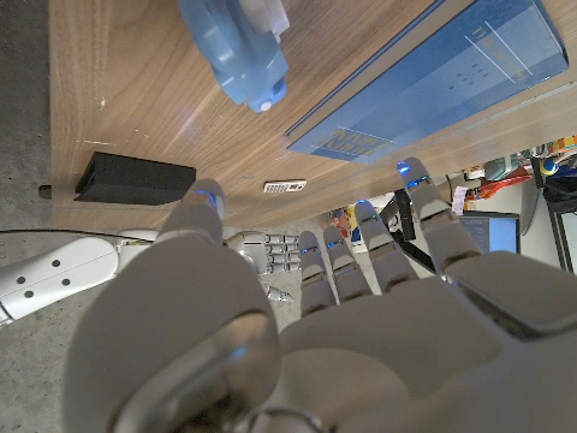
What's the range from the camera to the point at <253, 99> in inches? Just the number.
6.6

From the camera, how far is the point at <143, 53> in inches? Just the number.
8.2

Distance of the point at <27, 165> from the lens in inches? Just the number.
27.0

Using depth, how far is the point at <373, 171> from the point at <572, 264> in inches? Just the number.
72.0

